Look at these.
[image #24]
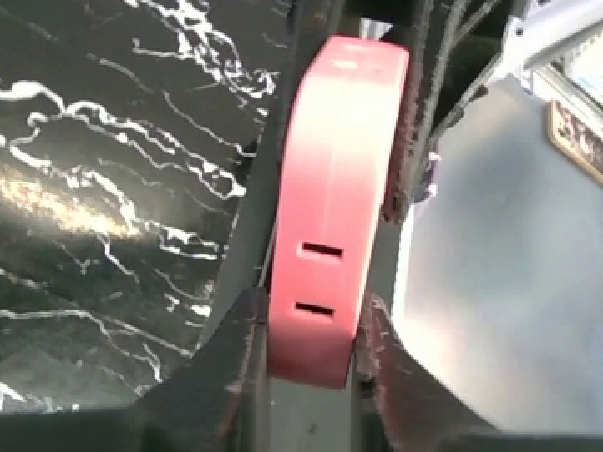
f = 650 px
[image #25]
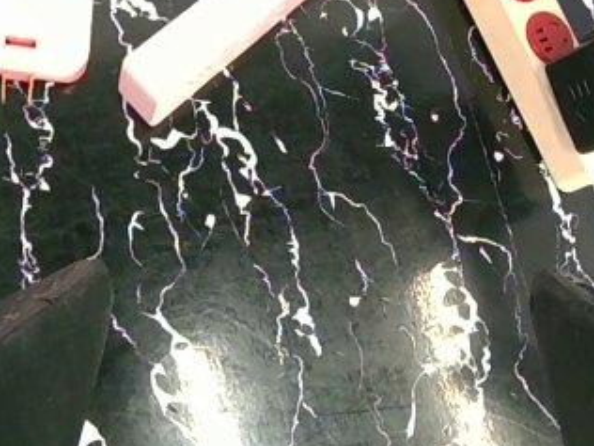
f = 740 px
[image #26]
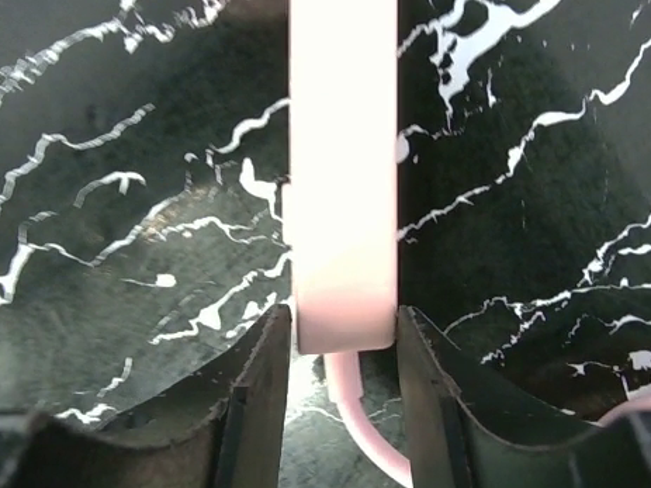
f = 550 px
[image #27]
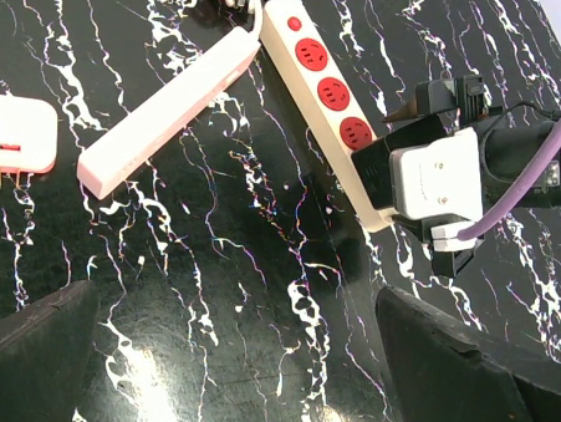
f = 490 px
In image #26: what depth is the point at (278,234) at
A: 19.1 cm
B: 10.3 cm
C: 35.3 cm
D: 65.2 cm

A: 19.1 cm

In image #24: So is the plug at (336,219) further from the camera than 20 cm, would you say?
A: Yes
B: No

B: No

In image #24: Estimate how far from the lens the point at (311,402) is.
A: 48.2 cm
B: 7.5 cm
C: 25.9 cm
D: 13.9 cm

A: 48.2 cm

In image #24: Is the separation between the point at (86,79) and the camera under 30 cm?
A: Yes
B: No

B: No

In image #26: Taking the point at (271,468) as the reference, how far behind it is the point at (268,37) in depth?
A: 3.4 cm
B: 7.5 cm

B: 7.5 cm

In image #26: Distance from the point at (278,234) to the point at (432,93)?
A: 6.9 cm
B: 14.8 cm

A: 6.9 cm

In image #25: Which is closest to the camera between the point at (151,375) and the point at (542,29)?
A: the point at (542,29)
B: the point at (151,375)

B: the point at (151,375)

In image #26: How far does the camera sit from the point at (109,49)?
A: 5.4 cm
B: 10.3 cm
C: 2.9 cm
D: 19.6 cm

D: 19.6 cm

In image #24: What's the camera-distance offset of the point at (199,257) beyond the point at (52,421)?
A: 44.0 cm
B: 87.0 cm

A: 44.0 cm

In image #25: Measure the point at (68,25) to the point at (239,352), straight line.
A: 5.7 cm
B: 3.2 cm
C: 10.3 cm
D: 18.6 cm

D: 18.6 cm

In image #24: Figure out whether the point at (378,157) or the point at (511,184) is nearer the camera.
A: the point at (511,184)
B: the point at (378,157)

B: the point at (378,157)

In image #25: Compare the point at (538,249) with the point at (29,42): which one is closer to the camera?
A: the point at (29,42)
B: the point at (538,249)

A: the point at (29,42)

